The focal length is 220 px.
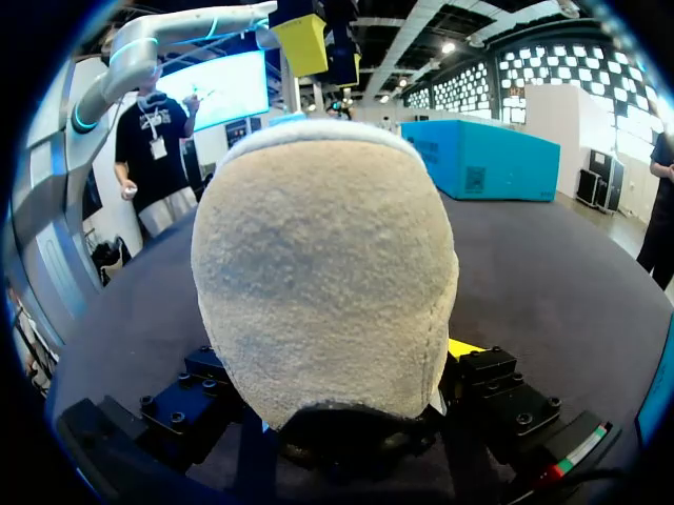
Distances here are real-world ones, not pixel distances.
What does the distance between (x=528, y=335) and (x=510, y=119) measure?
19.391 feet

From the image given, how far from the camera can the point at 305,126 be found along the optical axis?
44mm

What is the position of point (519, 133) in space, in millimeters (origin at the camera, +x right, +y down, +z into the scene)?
(309, -231, 270)

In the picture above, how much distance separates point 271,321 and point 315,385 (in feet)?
0.064

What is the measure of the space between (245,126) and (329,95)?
2447mm

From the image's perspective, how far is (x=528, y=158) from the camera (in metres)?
0.296

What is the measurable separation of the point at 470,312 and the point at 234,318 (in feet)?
0.499

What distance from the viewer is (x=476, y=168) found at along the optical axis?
313 mm

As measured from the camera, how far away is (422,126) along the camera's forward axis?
1.375 feet

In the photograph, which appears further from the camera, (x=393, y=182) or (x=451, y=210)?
(x=451, y=210)

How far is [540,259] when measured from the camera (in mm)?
183

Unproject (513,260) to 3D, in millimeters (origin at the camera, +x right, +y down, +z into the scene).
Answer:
(170, 2, 188)

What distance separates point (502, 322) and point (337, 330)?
143 mm

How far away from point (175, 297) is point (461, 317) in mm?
273

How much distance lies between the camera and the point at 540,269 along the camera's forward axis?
0.168 meters

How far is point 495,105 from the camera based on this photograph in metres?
3.483

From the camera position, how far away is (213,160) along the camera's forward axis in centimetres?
298.9

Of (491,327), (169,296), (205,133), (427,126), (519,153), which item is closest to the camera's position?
(491,327)

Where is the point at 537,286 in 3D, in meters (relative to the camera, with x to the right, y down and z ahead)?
(0.172, 0.026, 0.150)

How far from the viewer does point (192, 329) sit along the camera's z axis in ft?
0.473

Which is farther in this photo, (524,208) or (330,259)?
(524,208)

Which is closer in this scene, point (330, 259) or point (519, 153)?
point (330, 259)

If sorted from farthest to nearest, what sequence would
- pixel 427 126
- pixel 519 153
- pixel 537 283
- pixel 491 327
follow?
pixel 427 126 > pixel 519 153 > pixel 537 283 > pixel 491 327
